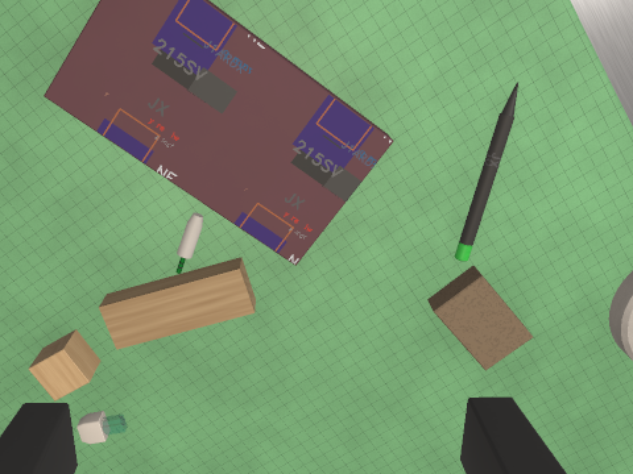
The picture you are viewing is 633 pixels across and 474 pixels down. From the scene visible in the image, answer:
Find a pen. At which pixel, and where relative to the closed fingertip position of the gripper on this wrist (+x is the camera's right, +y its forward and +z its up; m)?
[487, 178], offset (0.118, 0.302, 0.073)

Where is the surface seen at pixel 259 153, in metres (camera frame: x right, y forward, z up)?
(-0.035, 0.385, 0.051)

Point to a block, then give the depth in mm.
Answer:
(178, 303), 421 mm

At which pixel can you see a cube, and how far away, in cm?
(65, 365), 42.3 cm

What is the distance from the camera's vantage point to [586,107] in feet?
1.360

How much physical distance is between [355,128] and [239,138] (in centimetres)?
7.0

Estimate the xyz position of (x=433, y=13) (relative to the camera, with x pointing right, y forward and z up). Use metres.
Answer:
(0.070, 0.390, 0.135)

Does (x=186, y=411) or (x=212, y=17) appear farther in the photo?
(x=186, y=411)

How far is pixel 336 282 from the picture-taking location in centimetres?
44.6

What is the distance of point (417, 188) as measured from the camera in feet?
1.399

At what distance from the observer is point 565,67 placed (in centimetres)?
40.5

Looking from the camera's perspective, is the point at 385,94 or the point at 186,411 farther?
the point at 186,411

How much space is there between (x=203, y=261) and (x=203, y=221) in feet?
0.094

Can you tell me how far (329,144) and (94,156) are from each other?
15.3 cm

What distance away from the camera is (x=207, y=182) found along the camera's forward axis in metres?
0.390

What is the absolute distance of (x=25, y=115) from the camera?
396mm

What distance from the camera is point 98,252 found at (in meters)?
0.429

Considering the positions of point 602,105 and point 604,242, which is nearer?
point 602,105

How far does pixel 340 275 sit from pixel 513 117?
15.2 centimetres

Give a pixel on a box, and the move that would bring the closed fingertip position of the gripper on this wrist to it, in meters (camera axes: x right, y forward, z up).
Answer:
(219, 116), offset (-0.049, 0.262, 0.107)

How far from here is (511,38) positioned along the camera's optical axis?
398 mm

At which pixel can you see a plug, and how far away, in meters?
[189, 238], 0.418 meters
